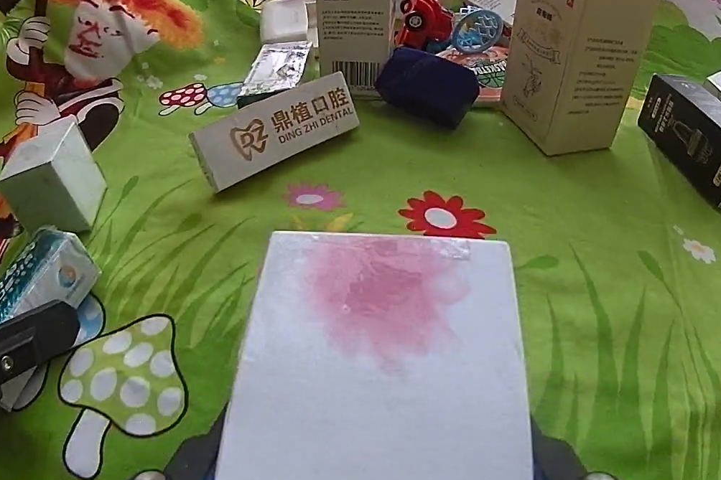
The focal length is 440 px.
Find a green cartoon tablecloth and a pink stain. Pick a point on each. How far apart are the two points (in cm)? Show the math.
Green cartoon tablecloth: pixel (658, 379), depth ≈ 13.3 cm
Pink stain: pixel (382, 297), depth ≈ 10.4 cm
Offset in the image plane ≈ 10.5 cm
Depth offset = 13.3 − 10.4 = 2.9 cm
Total distance = √(offset in the image plane² + depth offset²) = √(10.5² + 2.9²) = 10.9 cm
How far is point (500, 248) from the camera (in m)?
0.11
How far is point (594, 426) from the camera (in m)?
0.12
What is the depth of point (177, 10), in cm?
26.1
